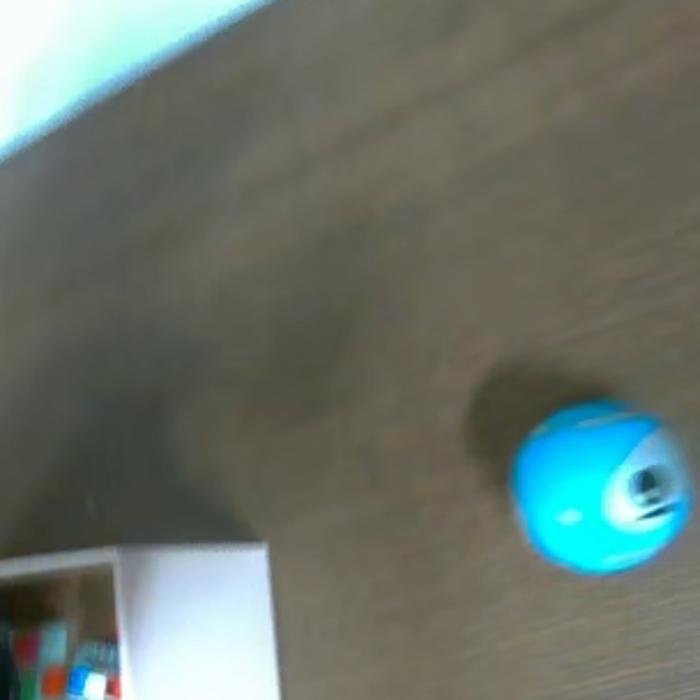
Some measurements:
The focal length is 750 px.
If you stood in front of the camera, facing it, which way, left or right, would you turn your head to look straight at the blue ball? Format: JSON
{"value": "left"}
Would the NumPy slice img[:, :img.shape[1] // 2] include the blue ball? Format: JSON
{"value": "no"}
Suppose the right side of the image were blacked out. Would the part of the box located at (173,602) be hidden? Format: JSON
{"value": "no"}
